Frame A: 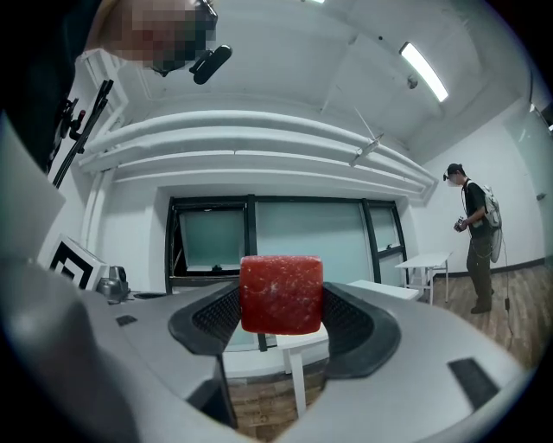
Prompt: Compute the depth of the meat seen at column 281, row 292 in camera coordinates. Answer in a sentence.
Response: It's 0.085 m away.

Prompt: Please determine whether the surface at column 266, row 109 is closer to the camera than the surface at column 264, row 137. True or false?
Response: false

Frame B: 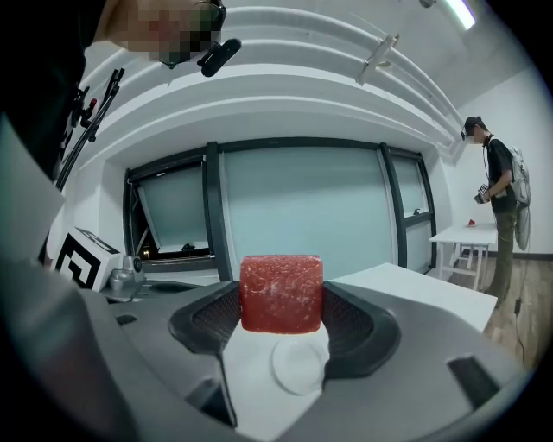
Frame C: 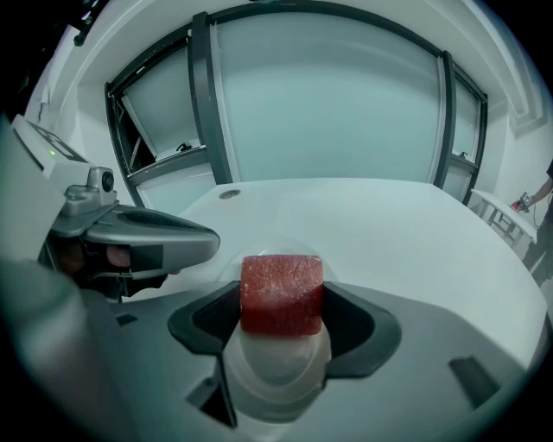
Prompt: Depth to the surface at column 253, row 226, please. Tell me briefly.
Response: Roughly 0.248 m from the viewpoint.

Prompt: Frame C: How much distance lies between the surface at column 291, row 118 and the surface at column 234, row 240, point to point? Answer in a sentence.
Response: I get 0.723 m.

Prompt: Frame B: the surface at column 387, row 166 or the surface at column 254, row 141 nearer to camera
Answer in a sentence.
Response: Pretty sure it's the surface at column 254, row 141.

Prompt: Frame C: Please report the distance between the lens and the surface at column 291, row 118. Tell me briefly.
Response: Looks like 0.607 m.

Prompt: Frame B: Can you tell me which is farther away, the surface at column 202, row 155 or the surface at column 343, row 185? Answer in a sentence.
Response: The surface at column 343, row 185 sits farther back.

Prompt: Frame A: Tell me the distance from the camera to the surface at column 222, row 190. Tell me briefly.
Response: 1.242 m, roughly.

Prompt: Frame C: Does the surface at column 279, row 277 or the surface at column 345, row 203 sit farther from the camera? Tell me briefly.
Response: The surface at column 345, row 203.

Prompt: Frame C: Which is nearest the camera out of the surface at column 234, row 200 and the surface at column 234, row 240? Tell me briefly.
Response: the surface at column 234, row 240

